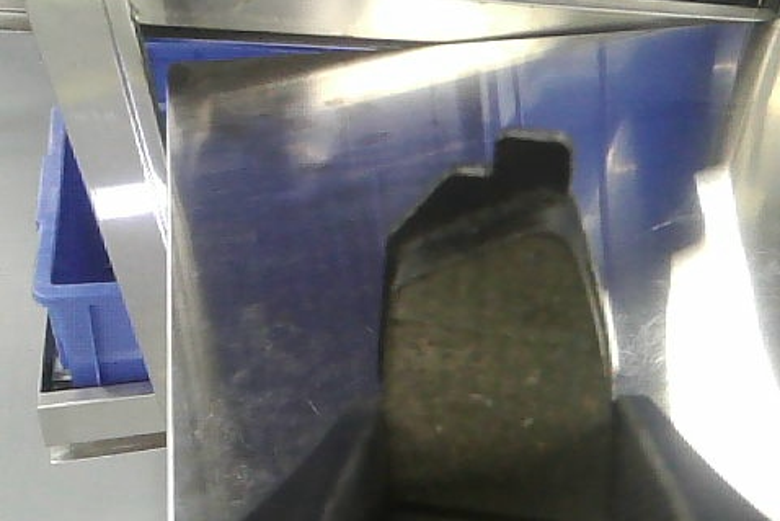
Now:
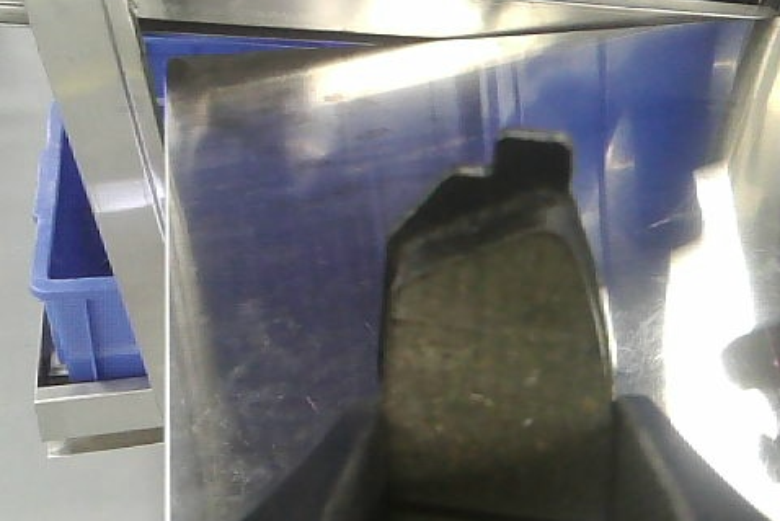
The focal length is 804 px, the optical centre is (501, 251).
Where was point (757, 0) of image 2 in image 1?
[757, 3]
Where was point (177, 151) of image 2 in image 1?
[178, 156]
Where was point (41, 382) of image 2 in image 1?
[44, 388]
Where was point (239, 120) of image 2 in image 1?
[240, 125]
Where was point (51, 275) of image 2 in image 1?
[54, 280]
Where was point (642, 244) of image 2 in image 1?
[643, 246]
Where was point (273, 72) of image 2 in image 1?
[274, 77]
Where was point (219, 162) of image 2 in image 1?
[221, 167]
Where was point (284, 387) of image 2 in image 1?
[286, 392]
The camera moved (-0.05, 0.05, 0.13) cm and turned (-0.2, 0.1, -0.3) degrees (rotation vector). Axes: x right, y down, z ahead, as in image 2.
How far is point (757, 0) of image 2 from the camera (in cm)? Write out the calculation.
Match in image 1: (757, 3)
Lens distortion: small
With the camera's turn undone = (757, 3) rotated by (0.2, -0.1, 0.3) degrees = (757, 1)
Parallax in y = 1 - 0 = 1 px, too small to triangulate
Depth ≈ 78.7 cm
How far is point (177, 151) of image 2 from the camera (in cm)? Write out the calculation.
Match in image 1: (178, 156)
Lens distortion: small
With the camera's turn undone = (178, 156) rotated by (0.2, -0.1, 0.3) degrees = (177, 151)
Parallax in x = 177 - 177 = 0 px, too small to triangulate
Depth ≈ 52.3 cm
